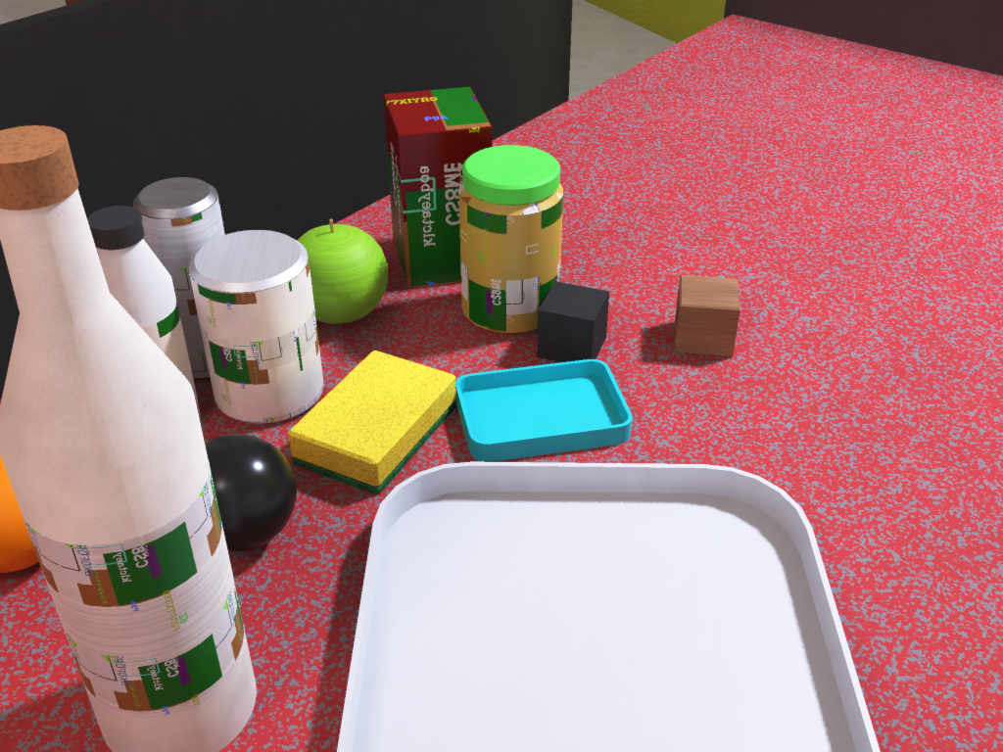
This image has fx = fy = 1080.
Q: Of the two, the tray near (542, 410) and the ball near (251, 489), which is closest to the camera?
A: the ball
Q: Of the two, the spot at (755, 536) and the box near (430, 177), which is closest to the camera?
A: the spot at (755, 536)
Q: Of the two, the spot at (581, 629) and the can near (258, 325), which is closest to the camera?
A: the spot at (581, 629)
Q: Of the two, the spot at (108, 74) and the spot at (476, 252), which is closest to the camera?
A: the spot at (476, 252)
